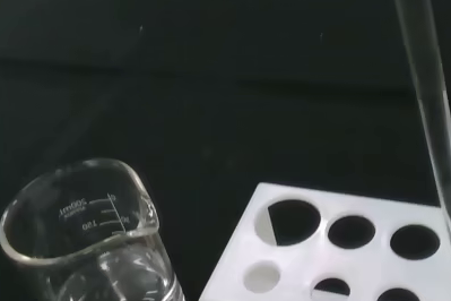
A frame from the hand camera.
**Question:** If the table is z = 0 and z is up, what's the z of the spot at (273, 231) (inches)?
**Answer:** 3.1

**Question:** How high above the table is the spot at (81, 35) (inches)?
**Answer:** 0.0

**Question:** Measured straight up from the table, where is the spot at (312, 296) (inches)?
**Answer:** 3.5

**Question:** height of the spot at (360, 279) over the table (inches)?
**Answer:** 3.5

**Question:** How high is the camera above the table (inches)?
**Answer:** 12.8

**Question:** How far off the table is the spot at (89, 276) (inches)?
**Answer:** 2.9

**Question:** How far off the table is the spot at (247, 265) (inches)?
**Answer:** 3.5

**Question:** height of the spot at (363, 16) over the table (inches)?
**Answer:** 0.0

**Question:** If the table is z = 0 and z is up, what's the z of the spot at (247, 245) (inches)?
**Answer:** 3.5

